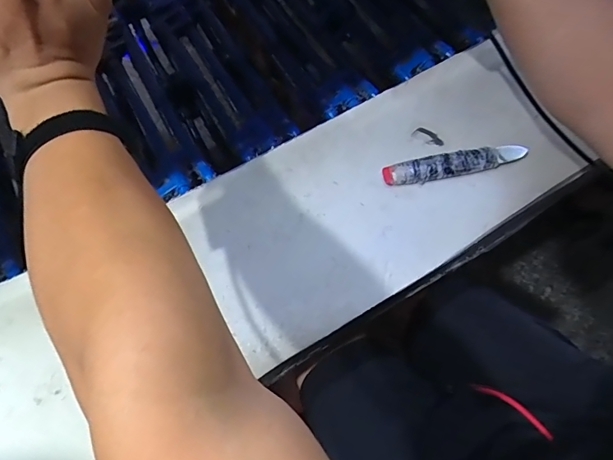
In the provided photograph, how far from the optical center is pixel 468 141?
19.64 inches

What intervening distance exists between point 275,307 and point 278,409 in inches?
9.38

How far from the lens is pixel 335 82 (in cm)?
62.6

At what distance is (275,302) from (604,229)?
1.206 meters

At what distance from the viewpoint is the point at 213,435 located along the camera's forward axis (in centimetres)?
15.4

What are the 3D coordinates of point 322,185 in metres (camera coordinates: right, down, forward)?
(0.019, -0.053, 0.486)

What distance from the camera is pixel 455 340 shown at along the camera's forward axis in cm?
52.2

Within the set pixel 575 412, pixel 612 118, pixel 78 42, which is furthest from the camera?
pixel 575 412

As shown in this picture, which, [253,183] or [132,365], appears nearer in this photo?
[132,365]

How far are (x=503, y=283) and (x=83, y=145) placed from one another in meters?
1.154

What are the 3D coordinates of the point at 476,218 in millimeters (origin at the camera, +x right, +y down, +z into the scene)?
(192, -13, 457)

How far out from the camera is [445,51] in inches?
25.26

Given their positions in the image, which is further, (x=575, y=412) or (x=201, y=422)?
(x=575, y=412)

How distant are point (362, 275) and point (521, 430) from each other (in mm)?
228

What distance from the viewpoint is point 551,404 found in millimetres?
436

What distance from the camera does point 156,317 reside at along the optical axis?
0.167 m

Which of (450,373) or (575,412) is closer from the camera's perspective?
(575,412)

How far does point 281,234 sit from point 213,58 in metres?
0.403

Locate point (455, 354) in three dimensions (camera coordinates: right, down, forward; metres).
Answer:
(0.188, 0.157, 0.511)

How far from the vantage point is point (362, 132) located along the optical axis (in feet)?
1.677

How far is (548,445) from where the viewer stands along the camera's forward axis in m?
0.413

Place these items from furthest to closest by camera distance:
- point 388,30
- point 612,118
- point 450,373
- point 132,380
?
point 388,30 → point 450,373 → point 612,118 → point 132,380

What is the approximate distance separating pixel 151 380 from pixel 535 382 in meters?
0.453
